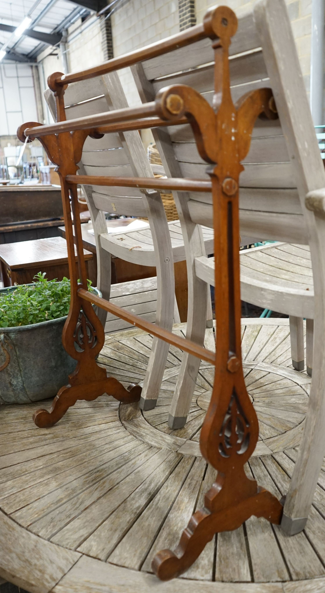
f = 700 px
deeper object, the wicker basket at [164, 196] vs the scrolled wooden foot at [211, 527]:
the wicker basket
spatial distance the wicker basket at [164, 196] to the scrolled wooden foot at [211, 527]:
166 centimetres
